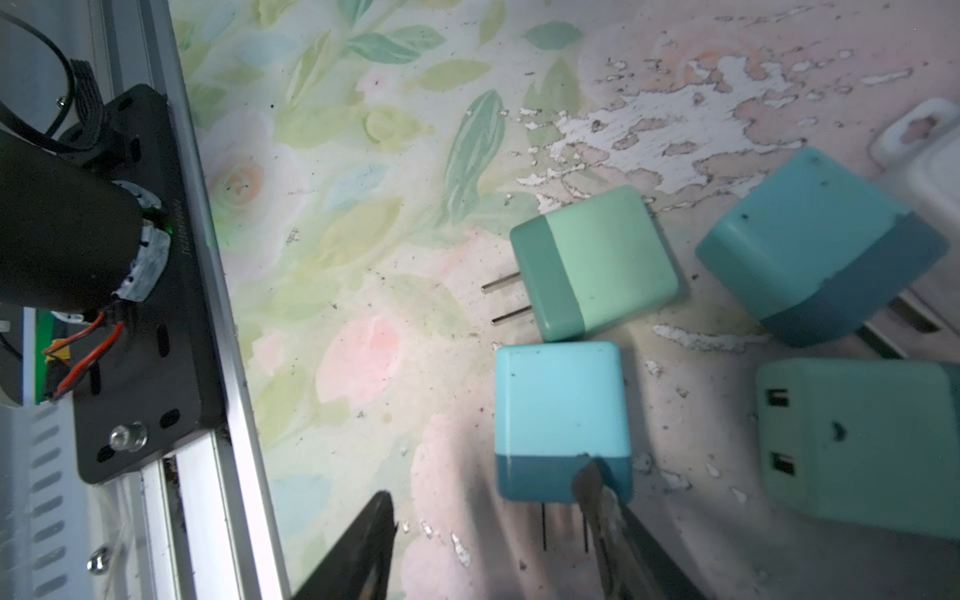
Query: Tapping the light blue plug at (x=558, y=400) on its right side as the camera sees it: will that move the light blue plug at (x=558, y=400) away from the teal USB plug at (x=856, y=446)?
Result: Yes.
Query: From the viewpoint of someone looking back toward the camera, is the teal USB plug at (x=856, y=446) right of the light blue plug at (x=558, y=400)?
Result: No.
